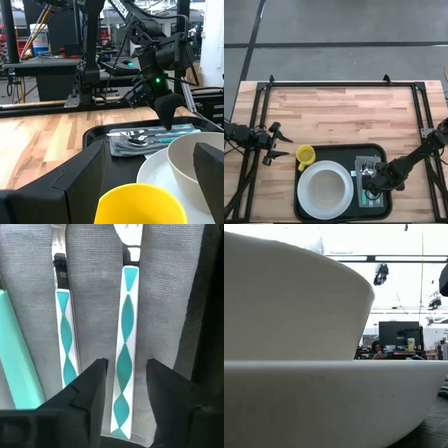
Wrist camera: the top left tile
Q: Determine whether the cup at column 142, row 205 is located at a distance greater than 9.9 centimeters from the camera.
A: yes
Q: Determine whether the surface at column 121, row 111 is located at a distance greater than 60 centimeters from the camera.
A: yes
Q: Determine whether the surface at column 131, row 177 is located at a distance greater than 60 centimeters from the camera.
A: no
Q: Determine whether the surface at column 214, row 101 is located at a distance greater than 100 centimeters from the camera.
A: no
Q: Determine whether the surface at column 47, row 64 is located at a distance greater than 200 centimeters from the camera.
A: no
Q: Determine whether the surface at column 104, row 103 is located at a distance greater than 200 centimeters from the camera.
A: no
